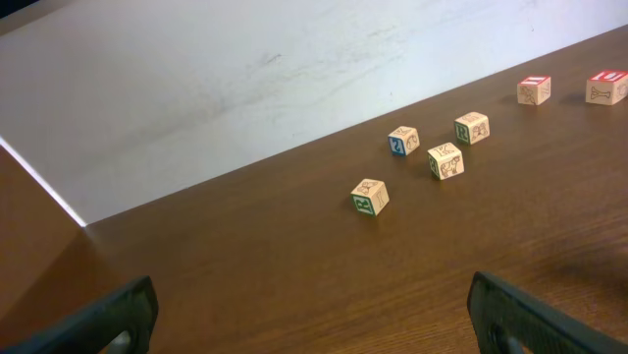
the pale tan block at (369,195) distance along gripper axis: 25.0 cm
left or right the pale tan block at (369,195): Right
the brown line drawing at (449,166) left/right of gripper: Right
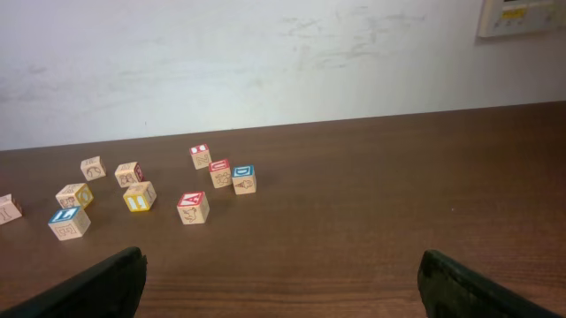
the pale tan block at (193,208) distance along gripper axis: 23.6 cm
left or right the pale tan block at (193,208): Left
